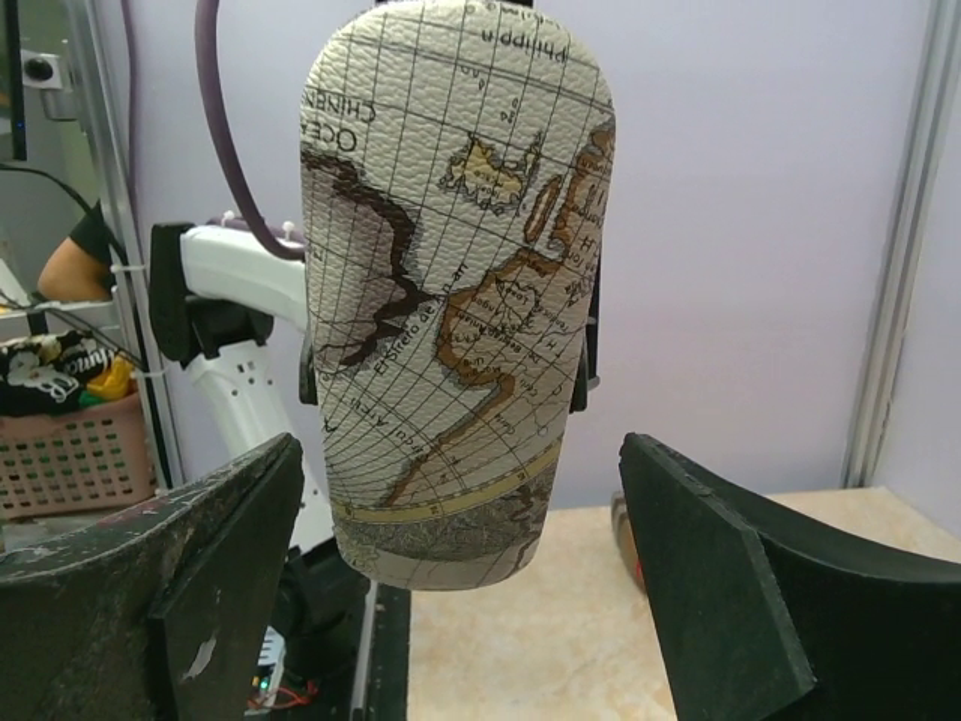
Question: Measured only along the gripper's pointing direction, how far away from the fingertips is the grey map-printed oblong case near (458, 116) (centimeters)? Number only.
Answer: 1.7

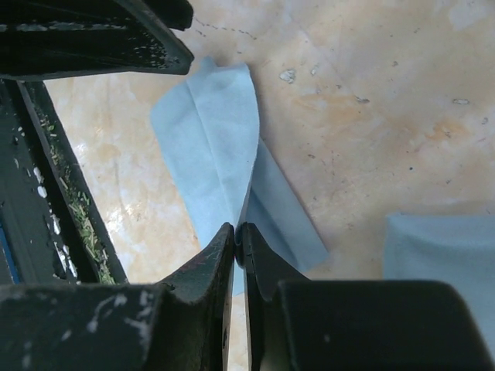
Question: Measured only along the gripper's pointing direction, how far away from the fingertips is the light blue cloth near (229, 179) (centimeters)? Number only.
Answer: 3.5

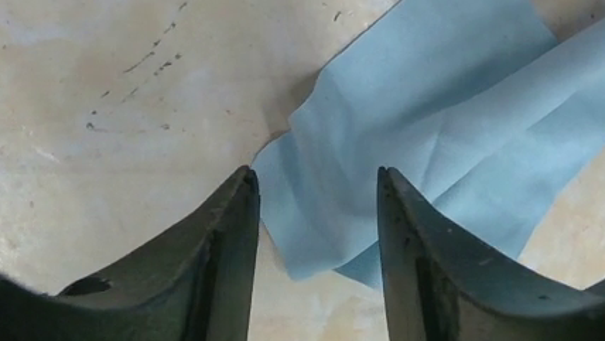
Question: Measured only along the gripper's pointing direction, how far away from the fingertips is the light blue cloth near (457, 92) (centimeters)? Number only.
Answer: 4.3

